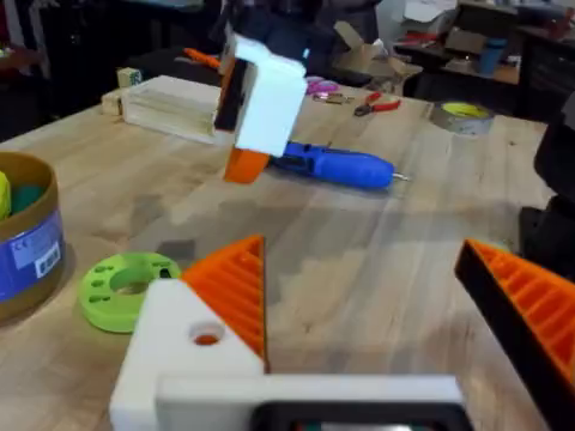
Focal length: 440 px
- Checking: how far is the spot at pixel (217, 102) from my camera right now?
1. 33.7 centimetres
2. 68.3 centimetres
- 2
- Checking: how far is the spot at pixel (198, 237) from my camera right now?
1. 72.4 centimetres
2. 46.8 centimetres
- 2
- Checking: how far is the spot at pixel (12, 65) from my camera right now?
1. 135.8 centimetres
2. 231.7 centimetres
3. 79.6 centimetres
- 1
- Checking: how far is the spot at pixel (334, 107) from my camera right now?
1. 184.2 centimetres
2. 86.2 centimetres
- 2
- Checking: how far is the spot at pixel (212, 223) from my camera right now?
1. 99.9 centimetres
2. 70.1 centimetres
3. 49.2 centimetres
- 3
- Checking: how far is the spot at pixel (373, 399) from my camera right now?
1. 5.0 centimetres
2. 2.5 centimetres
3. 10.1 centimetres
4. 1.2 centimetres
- 3
